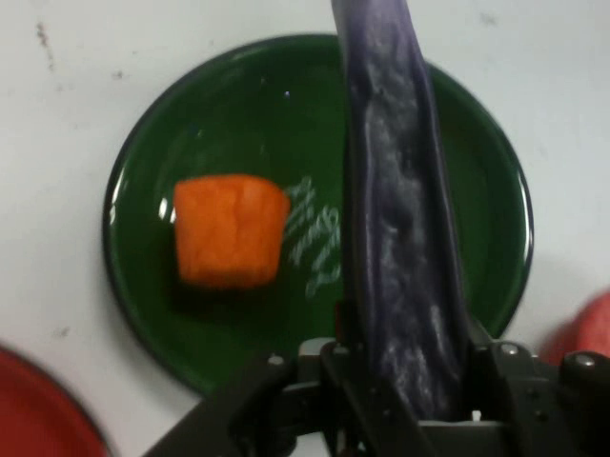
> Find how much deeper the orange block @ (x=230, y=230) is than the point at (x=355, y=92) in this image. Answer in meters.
0.111m
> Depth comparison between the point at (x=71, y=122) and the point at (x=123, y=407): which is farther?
the point at (x=71, y=122)
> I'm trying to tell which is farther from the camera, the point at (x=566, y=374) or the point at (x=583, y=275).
the point at (x=583, y=275)
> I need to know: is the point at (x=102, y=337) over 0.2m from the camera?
yep
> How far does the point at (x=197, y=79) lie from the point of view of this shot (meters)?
0.322m
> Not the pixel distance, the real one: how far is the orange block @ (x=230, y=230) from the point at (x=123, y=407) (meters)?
0.111m
